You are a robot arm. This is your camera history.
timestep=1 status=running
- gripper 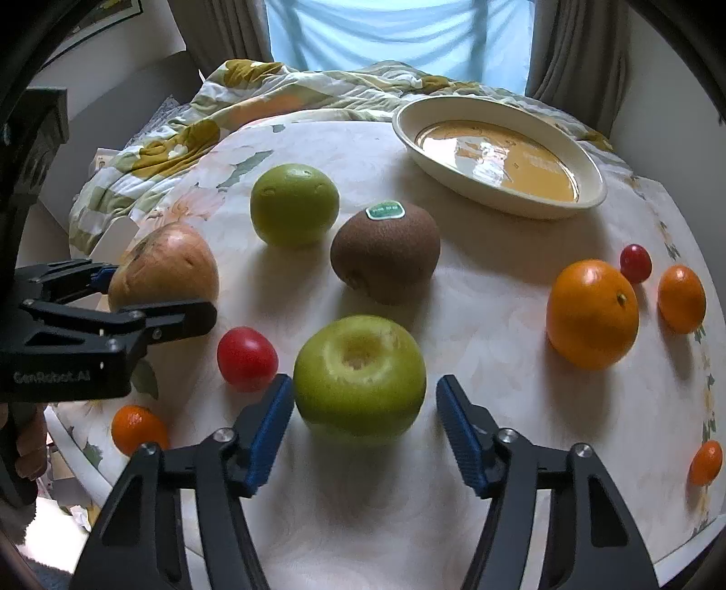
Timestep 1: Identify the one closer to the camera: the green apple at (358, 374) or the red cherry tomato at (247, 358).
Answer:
green apple
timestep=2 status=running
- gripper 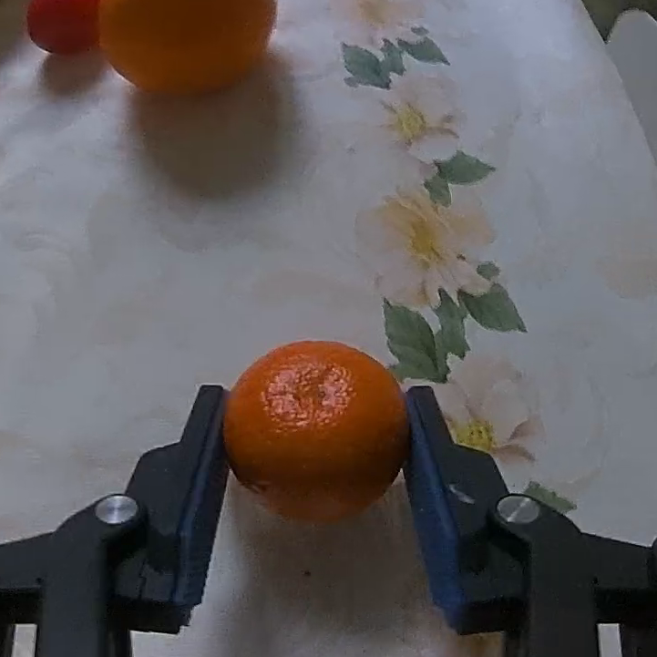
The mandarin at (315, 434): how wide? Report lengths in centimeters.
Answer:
3.5
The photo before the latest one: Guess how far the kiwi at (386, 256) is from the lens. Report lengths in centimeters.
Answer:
12.1
